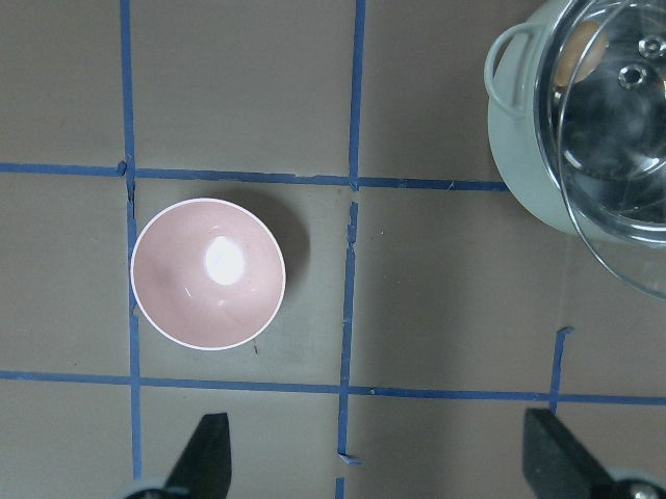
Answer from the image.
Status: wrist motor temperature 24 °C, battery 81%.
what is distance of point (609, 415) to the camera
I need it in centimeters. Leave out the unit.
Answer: 55.4
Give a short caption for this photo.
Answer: Tabletop with kitchenware and blue tape grid
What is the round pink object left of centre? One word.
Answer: Plate
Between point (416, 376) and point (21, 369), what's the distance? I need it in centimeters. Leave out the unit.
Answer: 45.6
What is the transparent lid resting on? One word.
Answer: Pot
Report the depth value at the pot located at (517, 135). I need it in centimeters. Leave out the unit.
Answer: 40.6
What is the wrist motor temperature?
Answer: 24 °C
